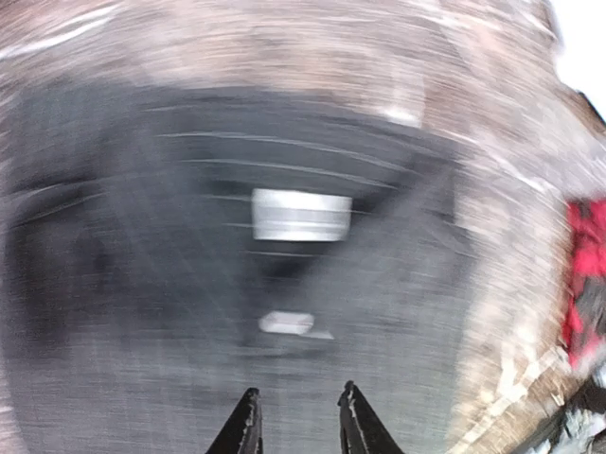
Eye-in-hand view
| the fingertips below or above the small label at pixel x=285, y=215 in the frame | Below. |
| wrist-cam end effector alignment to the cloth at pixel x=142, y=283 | 79 mm to the left, 2 mm up. |
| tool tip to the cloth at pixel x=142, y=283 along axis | 61 mm. |
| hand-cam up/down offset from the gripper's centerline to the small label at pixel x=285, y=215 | 22 mm up. |
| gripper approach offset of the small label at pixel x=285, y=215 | 101 mm. |
